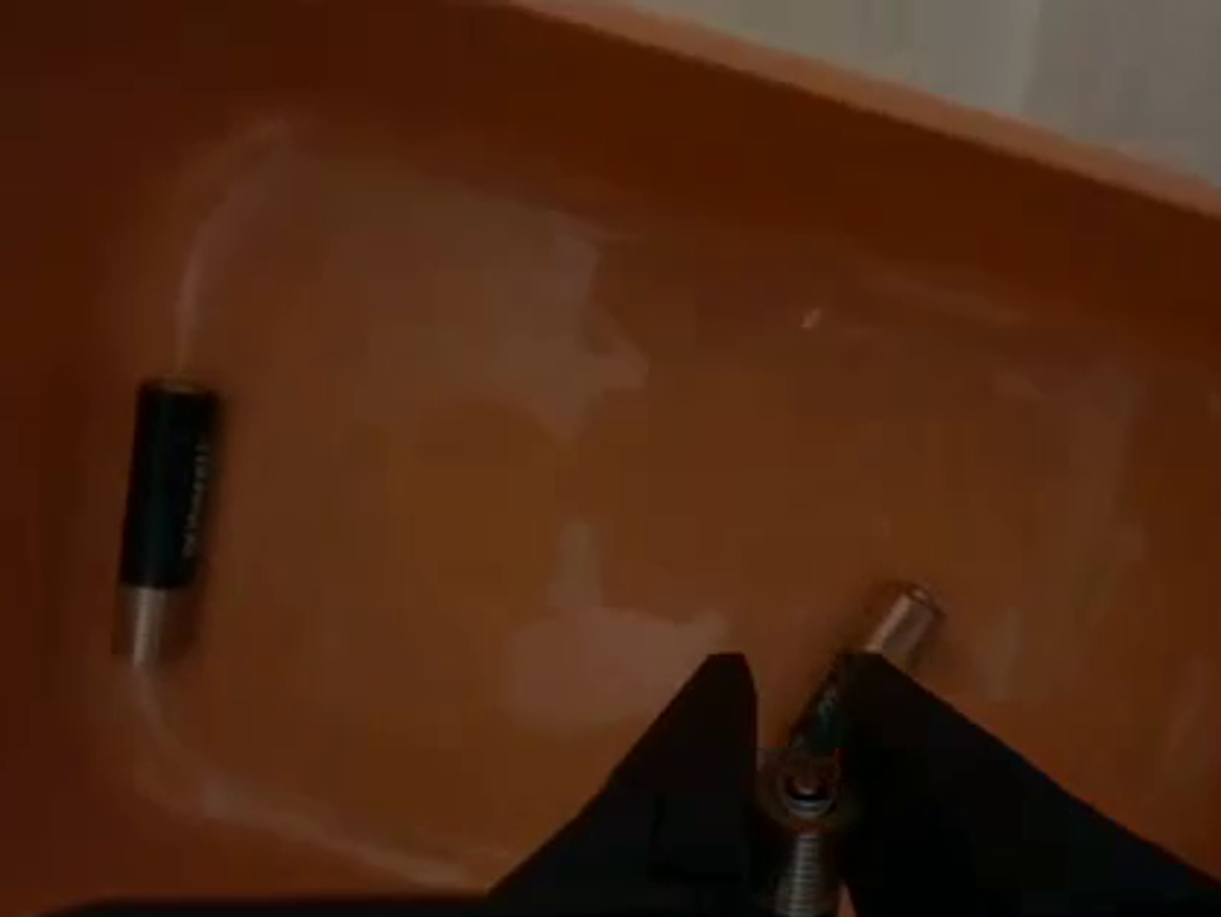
range to the small battery at (179, 410): 137 mm
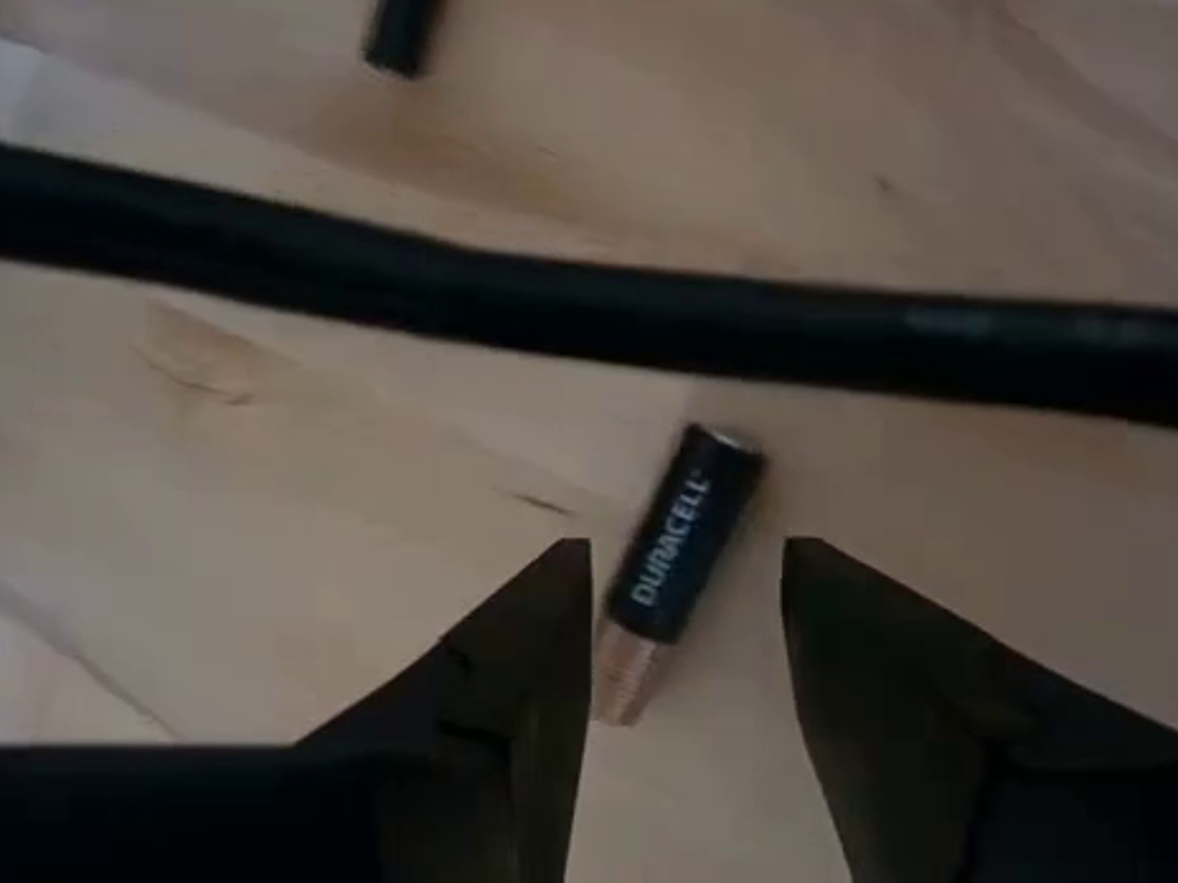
range to the Duracell battery at (704, 493): 122 mm
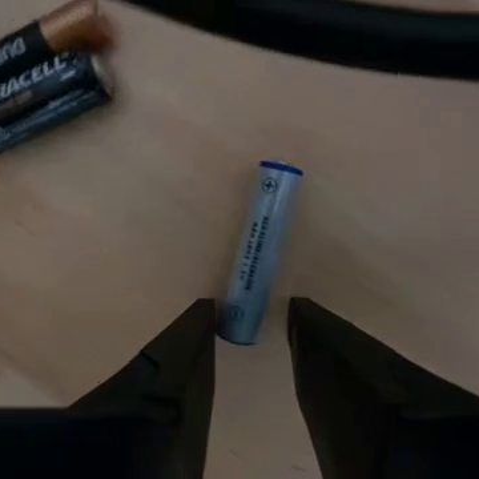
range to the silvery battery: 99 mm
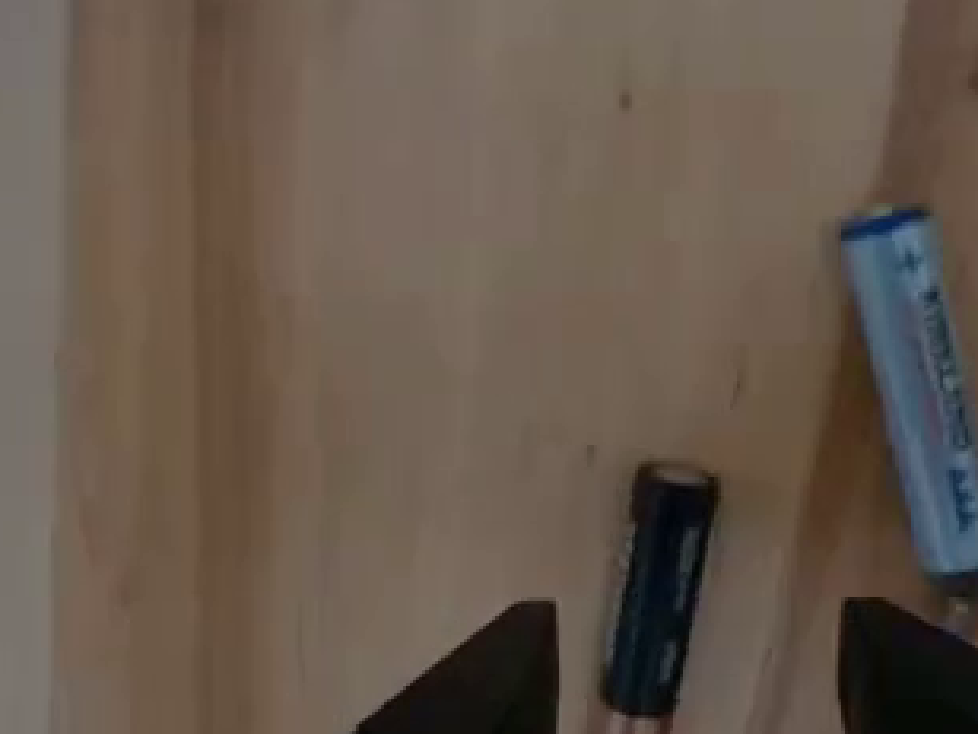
range to the blue-white battery at (893, 233): 111 mm
